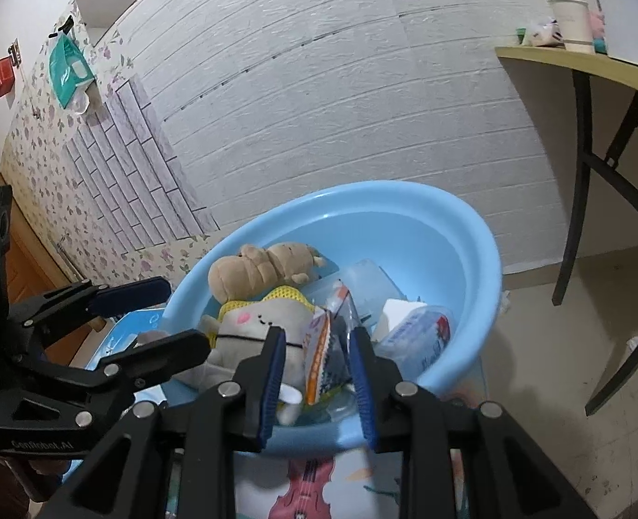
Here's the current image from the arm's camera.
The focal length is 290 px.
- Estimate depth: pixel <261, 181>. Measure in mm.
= 758
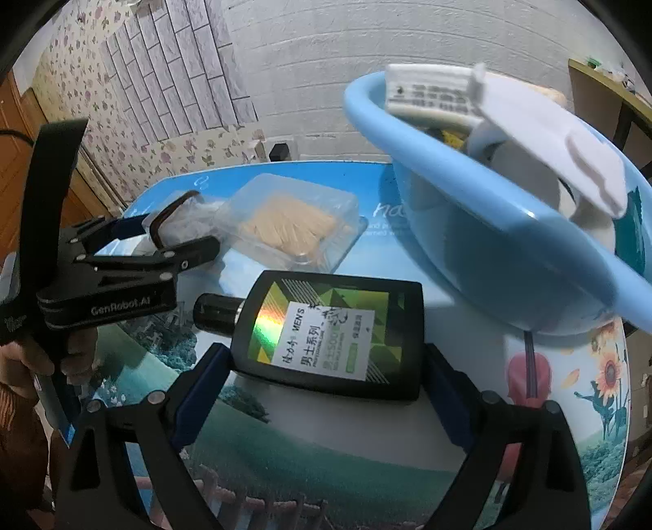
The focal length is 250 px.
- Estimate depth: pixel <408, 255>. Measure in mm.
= 155
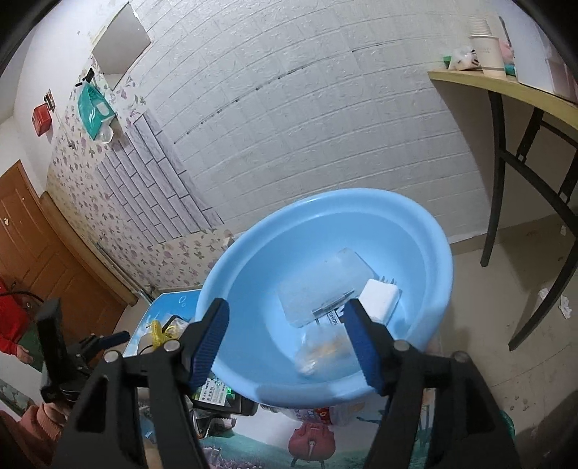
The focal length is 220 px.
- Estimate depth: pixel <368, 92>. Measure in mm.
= 477
